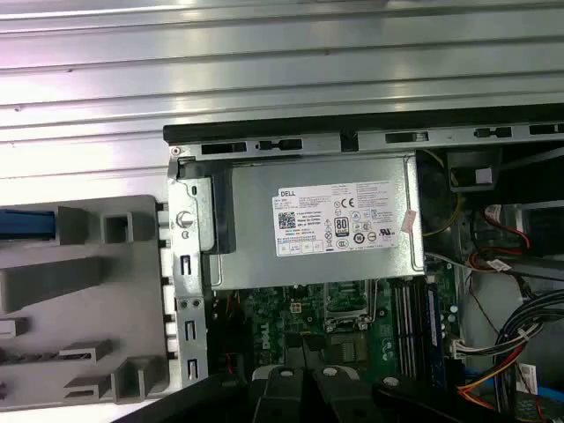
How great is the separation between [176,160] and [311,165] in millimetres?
83

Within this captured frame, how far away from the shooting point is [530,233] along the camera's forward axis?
28.5 centimetres

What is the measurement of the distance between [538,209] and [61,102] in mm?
471

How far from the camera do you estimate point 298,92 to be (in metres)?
0.383

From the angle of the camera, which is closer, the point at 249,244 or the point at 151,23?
the point at 249,244

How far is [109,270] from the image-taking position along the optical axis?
365 mm

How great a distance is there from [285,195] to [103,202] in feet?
0.793

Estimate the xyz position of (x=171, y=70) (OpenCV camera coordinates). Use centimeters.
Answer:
(-12.0, -16.0, 38.0)

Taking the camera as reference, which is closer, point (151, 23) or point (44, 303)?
point (44, 303)

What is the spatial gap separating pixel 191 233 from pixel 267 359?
20.3 centimetres

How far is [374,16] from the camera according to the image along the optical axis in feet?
1.279

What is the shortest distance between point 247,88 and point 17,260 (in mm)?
302

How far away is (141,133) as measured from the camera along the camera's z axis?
378 millimetres

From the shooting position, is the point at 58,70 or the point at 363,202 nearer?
the point at 363,202

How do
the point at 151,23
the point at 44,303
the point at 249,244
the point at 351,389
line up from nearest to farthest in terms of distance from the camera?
the point at 351,389
the point at 249,244
the point at 44,303
the point at 151,23

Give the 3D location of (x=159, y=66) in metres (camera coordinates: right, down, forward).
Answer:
(-0.133, -0.165, 0.380)

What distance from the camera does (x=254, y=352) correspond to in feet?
1.164

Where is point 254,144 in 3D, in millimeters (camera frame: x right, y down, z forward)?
(-16, -43, 212)

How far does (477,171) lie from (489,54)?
246 millimetres

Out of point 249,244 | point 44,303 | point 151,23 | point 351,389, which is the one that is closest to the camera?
point 351,389

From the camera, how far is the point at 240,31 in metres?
0.384

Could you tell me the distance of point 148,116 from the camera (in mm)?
378

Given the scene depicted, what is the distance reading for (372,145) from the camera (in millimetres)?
214
